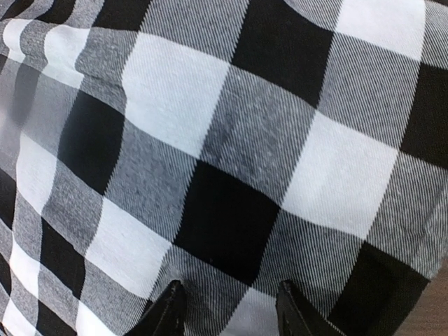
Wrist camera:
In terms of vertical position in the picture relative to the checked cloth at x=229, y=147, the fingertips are further down.
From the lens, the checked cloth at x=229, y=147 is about 90mm away.
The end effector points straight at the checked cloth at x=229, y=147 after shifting 1mm left and 57mm up.
